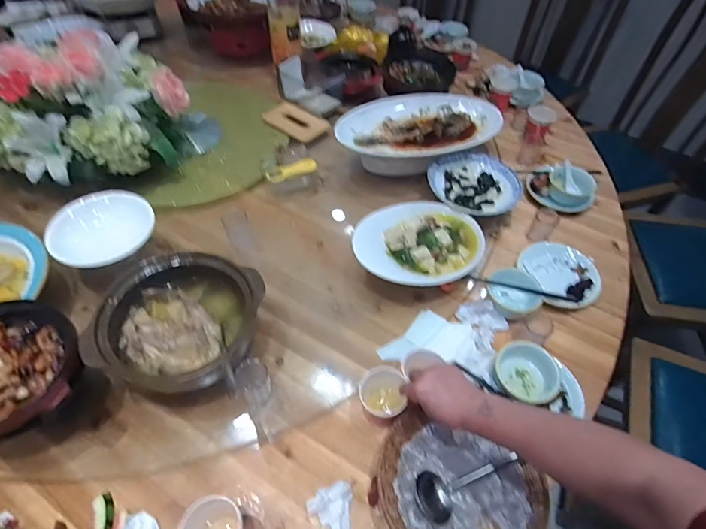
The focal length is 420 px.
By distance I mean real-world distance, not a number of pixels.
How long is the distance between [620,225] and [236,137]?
101.6cm

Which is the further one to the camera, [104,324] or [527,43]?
[527,43]

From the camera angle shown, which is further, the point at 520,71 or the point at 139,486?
the point at 520,71

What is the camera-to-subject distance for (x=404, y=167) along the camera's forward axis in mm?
1064

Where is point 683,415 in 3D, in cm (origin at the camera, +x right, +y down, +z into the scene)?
(85.2, 39.2, 105.5)

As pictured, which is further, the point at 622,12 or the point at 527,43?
the point at 527,43

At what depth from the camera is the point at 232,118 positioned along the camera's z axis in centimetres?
120.9

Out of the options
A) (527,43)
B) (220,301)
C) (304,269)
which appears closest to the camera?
(220,301)

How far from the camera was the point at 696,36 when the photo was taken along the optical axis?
133.2cm

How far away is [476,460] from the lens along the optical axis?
64.5 centimetres

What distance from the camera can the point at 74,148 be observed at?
2.997 feet

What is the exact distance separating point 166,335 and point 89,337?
4.30 inches

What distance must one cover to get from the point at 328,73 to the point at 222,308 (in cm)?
83.0

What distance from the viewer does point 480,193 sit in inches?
39.73

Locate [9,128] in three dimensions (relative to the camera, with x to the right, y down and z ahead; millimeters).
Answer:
(-700, -275, 875)

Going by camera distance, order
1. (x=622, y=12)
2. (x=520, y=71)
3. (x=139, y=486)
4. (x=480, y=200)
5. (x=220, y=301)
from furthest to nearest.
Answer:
(x=622, y=12), (x=520, y=71), (x=480, y=200), (x=220, y=301), (x=139, y=486)

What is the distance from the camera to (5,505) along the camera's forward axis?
24.20 inches

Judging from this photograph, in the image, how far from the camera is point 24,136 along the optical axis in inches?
34.67

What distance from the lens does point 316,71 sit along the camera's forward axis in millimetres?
1283

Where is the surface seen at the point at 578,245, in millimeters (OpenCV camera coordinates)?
(542, -45, 997)

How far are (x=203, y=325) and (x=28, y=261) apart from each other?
407 mm

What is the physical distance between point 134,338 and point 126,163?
453mm

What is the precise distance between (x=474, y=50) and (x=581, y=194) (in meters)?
0.66
